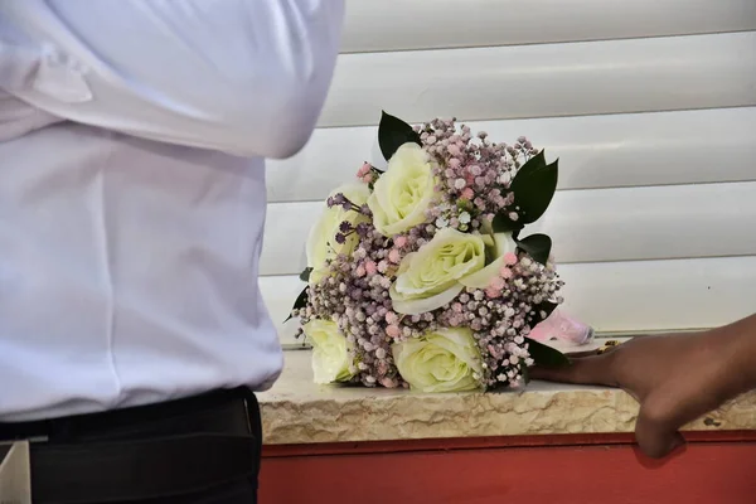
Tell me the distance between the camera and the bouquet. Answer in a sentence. The estimated depth of the bouquet from the camera is 112.1 cm.
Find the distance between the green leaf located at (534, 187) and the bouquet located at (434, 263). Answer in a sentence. The distance separating the green leaf located at (534, 187) and the bouquet located at (434, 263) is roughly 10.8 cm.
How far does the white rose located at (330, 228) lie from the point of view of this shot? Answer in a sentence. The depth of the white rose located at (330, 228) is 120.6 cm.
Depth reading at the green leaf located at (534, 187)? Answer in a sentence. The camera depth at the green leaf located at (534, 187) is 114.5 cm.
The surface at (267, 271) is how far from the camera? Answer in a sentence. Looking through the camera, the surface at (267, 271) is about 159.3 cm away.
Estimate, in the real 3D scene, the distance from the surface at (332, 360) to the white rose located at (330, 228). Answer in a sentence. Going straight from the surface at (332, 360) to the white rose located at (330, 228) covers 11.4 cm.
